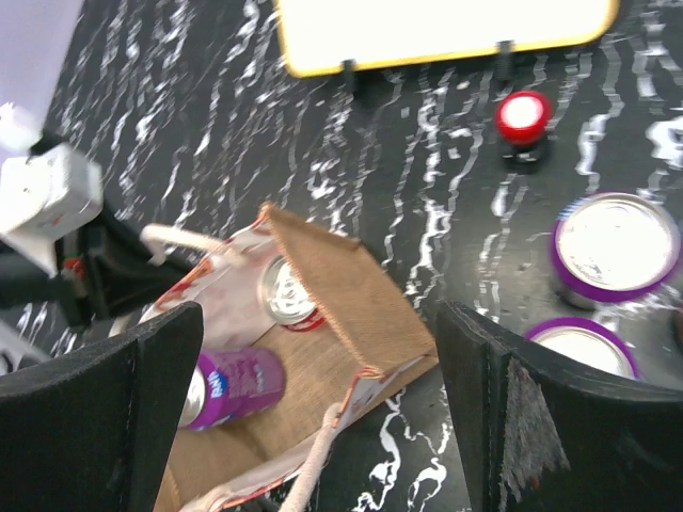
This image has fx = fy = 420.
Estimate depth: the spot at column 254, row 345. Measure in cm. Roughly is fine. ~44cm
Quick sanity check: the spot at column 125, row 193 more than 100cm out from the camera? No
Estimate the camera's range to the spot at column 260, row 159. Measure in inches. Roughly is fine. ~19in
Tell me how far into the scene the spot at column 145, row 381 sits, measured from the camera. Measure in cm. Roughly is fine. ~10cm
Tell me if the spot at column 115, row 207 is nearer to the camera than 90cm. Yes
